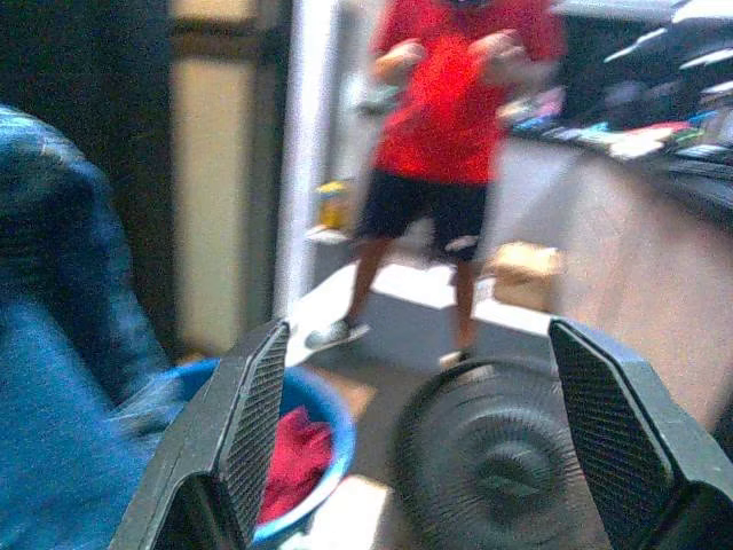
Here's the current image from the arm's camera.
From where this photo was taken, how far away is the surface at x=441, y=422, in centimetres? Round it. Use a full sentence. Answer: The estimated depth of the surface at x=441, y=422 from the camera is 60 cm.
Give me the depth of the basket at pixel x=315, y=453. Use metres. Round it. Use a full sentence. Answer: The z-distance from the camera to the basket at pixel x=315, y=453 is 0.55 m.
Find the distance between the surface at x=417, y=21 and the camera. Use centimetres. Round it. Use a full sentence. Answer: The surface at x=417, y=21 has a depth from the camera of 126 cm.
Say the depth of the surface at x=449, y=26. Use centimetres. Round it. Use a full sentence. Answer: From the lens, the surface at x=449, y=26 is about 123 cm away.
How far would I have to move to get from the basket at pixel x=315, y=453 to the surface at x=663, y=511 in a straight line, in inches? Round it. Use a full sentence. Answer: A string stretched from the basket at pixel x=315, y=453 to the surface at x=663, y=511 would measure 21 in.
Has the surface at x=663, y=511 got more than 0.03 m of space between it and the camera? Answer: yes
